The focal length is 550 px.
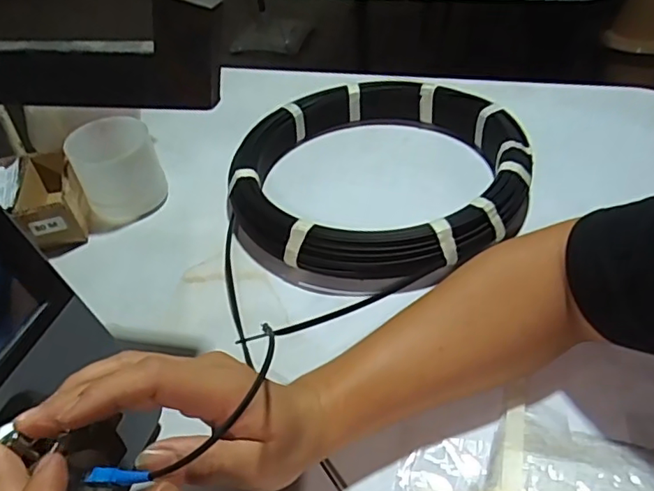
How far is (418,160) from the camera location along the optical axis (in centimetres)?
63.0

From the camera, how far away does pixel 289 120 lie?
64.9 cm

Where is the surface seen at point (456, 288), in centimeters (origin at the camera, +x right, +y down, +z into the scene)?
(9.1, 3.1, 38.5)

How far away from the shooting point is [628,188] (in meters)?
0.648

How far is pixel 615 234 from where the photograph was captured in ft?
1.166

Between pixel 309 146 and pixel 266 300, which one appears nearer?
pixel 266 300

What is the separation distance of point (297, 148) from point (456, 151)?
0.598 feet

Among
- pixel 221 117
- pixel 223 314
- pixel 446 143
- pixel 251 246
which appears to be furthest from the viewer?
pixel 221 117

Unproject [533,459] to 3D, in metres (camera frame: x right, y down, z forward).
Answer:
(0.129, 0.133, 0.327)

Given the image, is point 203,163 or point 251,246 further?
point 203,163

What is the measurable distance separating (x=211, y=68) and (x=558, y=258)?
0.852 feet

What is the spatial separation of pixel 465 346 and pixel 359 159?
0.327 meters

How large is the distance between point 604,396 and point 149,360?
31.6 cm

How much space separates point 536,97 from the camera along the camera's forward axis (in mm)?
707

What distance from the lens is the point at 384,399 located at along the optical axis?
346 millimetres

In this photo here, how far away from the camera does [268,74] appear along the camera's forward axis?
0.817 m

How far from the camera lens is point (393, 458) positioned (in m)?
0.367

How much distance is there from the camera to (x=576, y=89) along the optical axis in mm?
728

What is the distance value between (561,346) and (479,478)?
0.366 feet

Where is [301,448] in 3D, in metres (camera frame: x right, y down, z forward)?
(-0.015, 0.118, 0.310)

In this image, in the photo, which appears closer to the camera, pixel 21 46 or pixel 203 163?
pixel 21 46

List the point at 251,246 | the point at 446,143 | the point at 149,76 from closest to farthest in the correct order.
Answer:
the point at 149,76 → the point at 251,246 → the point at 446,143

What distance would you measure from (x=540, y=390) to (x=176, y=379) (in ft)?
0.870
